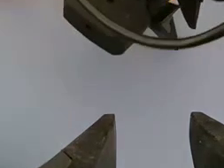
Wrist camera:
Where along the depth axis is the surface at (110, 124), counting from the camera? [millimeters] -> Somewhere near 95 millimeters.
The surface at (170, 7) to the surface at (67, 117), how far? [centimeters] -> Around 16.2 centimeters, point to point.
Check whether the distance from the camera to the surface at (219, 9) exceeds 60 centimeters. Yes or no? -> No.
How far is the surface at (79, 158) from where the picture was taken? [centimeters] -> Roughly 7.2 centimeters from the viewpoint.
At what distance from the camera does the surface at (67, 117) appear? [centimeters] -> I'd say 32.4 centimeters.
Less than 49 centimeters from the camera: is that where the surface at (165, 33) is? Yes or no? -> Yes.
